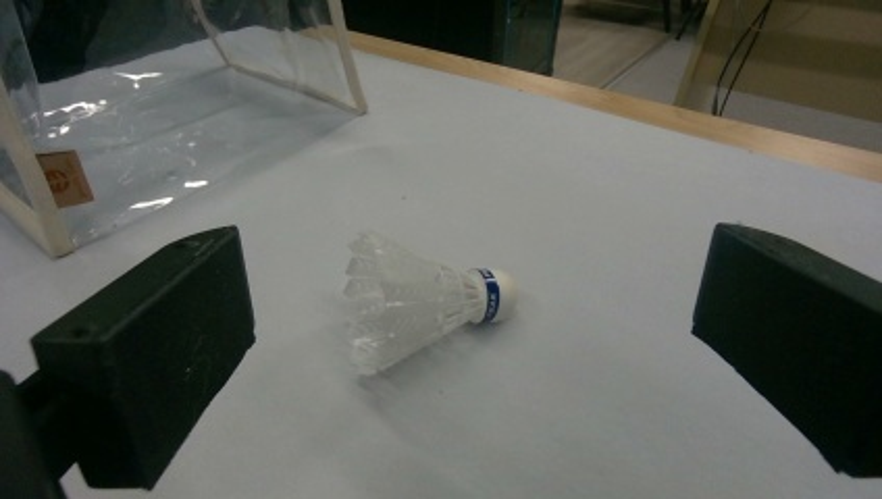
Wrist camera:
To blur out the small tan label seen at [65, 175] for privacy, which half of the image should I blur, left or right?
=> Left.
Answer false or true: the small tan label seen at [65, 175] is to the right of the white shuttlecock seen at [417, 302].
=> False.
